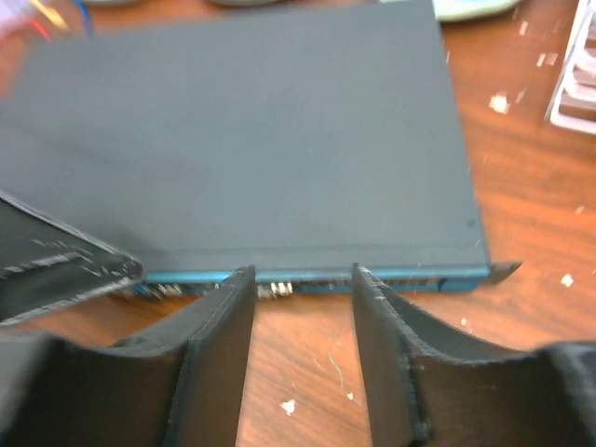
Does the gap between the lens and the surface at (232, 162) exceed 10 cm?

Yep.

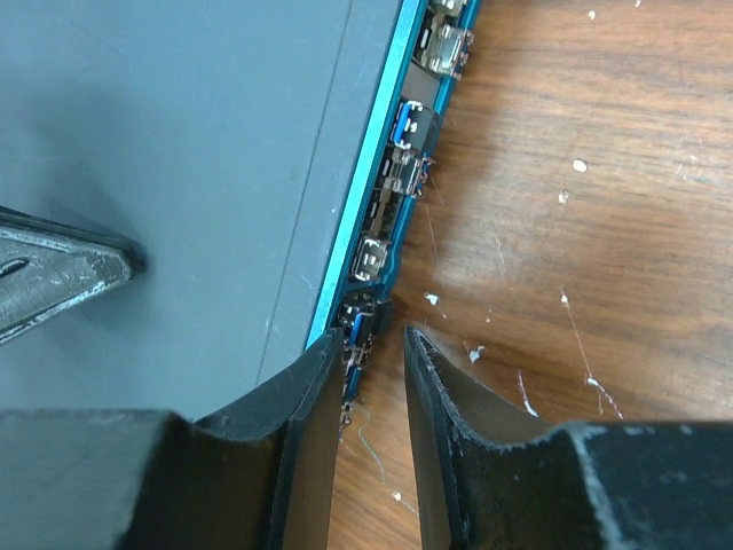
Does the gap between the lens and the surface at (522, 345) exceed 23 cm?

Nope.

